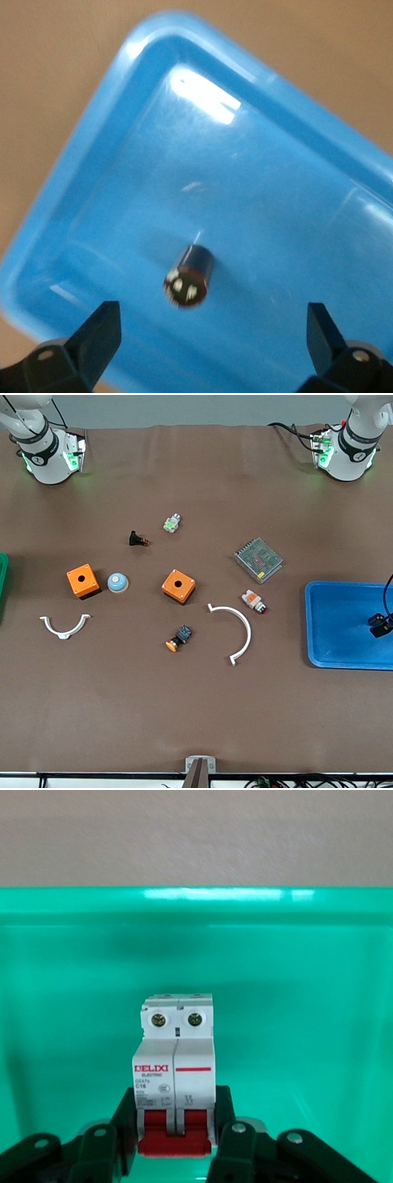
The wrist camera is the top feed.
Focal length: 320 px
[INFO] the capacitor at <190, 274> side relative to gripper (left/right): Left.
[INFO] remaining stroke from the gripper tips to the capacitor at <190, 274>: 4.7 centimeters.
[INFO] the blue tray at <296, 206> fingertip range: 11.5 centimeters.
